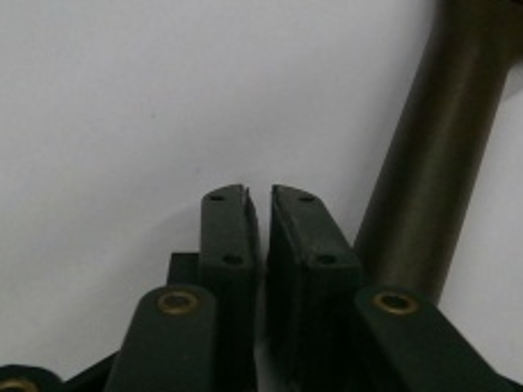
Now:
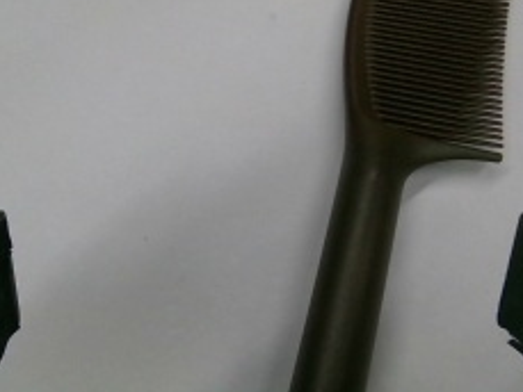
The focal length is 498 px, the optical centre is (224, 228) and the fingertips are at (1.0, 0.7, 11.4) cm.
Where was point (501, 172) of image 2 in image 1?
out of view
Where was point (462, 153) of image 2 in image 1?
out of view
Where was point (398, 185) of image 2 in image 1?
[502, 73]
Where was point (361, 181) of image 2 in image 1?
[460, 54]
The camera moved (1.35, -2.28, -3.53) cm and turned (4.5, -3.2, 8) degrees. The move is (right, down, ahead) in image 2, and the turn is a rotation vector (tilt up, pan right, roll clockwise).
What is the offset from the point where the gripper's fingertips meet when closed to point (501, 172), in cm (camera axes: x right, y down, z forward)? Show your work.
Same point in image 1: out of view, so can't triangulate
Depth ≈ 15.1 cm
Right of the camera = (x - centre x) * depth / focal length = (501 - 224) * 15.1 / 498 = 8.4 cm
Down from the camera = (y - centre y) * depth / focal length = (172 - 228) * 15.1 / 498 = -1.7 cm
From the fingertips = (right, down, depth) - fingertips = (8.4, -1.7, 15.1) - (1.0, 0.7, 11.4) = (7.4, -2.4, 3.7) cm
Between the fingers? no
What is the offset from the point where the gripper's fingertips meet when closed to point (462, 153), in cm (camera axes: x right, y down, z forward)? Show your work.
Same point in image 1: out of view, so can't triangulate
Depth ≈ 15.0 cm
Right of the camera = (x - centre x) * depth / focal length = (462 - 224) * 15.0 / 498 = 7.2 cm
Down from the camera = (y - centre y) * depth / focal length = (153 - 228) * 15.0 / 498 = -2.3 cm
From the fingertips = (right, down, depth) - fingertips = (7.2, -2.3, 15.0) - (1.0, 0.7, 11.4) = (6.2, -3.0, 3.6) cm
Between the fingers? no
